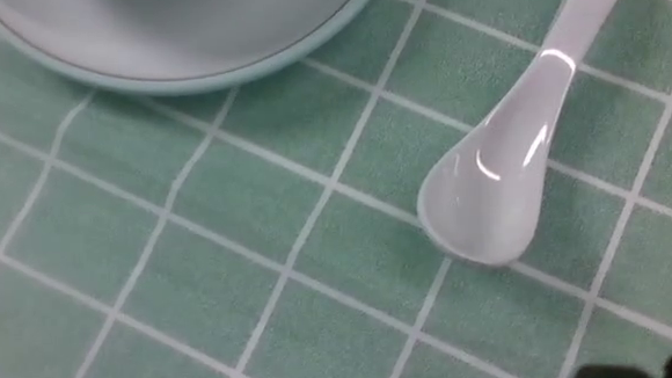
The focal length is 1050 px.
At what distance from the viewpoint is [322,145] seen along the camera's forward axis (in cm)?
37.9

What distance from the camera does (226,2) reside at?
385mm

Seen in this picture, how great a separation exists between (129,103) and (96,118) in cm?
1.3

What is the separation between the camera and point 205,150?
37.8 cm

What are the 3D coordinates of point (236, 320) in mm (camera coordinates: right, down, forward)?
(-34, 45, 359)

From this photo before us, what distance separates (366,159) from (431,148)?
24mm

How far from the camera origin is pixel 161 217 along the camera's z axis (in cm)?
37.0

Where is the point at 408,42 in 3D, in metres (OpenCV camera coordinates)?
(0.027, -0.055, 0.392)

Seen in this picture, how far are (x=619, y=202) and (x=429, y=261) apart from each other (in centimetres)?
6.9

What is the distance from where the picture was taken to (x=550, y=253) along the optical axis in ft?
1.205

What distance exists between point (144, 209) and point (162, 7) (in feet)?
0.249

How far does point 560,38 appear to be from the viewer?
0.385 m

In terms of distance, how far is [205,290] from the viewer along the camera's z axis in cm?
36.2

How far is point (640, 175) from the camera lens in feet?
1.235

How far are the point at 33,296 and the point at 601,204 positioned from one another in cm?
20.1

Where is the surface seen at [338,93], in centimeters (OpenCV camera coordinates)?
(0.1, -3.5, 38.5)

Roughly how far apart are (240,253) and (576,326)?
0.381 feet

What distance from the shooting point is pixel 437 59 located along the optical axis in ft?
1.280
